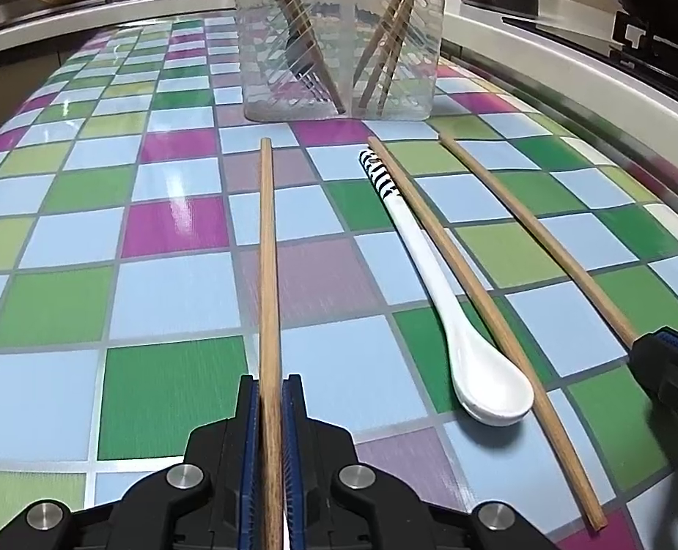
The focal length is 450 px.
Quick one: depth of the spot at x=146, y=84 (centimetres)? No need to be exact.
About 37 cm.
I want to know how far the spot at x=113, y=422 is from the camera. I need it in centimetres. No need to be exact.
Roughly 12 cm.
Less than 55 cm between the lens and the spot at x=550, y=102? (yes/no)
yes
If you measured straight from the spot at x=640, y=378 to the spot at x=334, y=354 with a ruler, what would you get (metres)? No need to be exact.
It comes to 0.12 m.
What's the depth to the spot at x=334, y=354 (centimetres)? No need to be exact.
I'd say 15 cm.
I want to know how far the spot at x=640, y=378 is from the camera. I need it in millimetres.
It's roughly 144 mm from the lens.
